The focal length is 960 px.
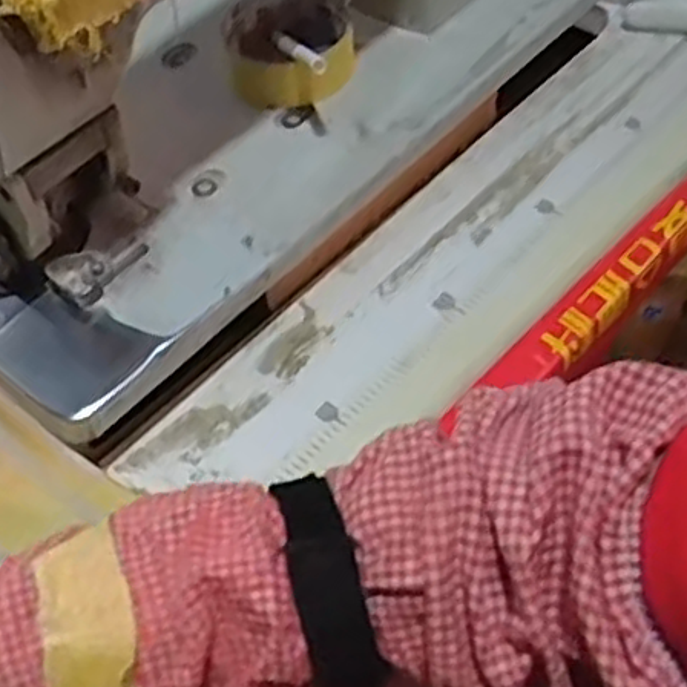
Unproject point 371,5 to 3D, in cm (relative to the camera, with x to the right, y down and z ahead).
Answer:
(1.8, -22.4, 64.7)

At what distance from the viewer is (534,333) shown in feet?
1.746

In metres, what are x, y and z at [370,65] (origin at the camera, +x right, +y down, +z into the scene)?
(0.017, -0.179, 0.628)

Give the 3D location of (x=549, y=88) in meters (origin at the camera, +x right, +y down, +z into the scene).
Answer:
(0.140, -0.174, 0.669)

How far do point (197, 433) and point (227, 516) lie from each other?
18.7 cm

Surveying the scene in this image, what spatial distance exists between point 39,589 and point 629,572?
0.183 metres

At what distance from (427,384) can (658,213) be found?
0.186 metres

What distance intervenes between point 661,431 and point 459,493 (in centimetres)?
6.1

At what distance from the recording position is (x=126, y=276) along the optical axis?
0.502 metres

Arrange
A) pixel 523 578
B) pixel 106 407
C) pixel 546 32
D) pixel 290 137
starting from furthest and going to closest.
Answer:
pixel 546 32 → pixel 290 137 → pixel 106 407 → pixel 523 578

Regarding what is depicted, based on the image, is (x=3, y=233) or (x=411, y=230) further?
(x=411, y=230)

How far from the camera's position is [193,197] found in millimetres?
542

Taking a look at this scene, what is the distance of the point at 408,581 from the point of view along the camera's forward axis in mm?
293

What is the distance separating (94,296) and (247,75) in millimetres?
181

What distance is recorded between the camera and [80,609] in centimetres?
30.5

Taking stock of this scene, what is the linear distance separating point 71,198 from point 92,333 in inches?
3.20

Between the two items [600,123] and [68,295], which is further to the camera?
[600,123]

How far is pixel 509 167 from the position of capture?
611 mm

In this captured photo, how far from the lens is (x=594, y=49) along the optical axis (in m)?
0.697

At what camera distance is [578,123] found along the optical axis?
64.8 centimetres

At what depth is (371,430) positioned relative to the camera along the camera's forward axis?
0.509m

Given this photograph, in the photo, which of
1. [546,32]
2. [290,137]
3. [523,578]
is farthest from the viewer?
[546,32]

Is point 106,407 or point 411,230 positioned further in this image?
point 411,230
